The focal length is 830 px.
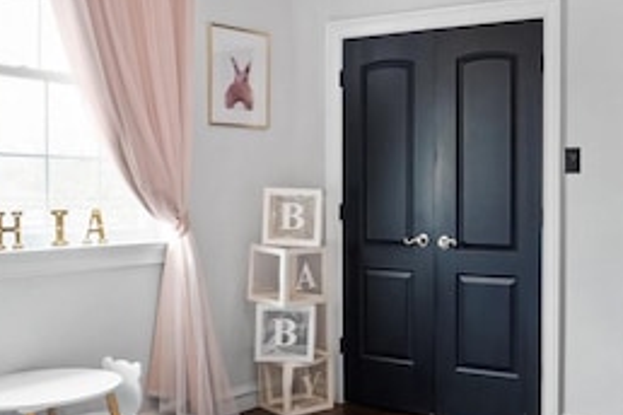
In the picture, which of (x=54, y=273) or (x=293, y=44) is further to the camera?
(x=293, y=44)

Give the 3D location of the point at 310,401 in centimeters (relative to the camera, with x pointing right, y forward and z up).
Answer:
(1, 458, -107)

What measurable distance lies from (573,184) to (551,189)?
0.35ft

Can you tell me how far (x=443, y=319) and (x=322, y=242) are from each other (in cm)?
80

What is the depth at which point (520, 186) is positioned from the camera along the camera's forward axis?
13.1 feet

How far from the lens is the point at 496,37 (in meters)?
4.07

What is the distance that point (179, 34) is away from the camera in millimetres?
4152

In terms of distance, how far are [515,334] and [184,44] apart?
2.14m

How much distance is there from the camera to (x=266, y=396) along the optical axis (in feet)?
15.2

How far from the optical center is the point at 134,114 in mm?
3943

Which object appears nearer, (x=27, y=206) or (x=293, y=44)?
(x=27, y=206)

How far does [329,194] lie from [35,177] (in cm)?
157

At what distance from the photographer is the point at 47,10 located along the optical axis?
3880 mm

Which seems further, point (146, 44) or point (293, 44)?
point (293, 44)

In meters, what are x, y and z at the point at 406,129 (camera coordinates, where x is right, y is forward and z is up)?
(0.52, 4.42, 0.42)

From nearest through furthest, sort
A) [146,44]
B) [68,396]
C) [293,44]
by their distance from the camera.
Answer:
[68,396], [146,44], [293,44]

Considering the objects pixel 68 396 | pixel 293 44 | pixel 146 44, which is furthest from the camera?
pixel 293 44

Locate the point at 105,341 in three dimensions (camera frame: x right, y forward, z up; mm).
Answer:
(-913, 3990, -615)

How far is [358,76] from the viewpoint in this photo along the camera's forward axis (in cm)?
464

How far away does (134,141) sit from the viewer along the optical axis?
156 inches

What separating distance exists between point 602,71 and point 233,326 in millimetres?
2352

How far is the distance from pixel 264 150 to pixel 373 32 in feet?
2.94

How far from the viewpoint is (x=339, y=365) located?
4.76m
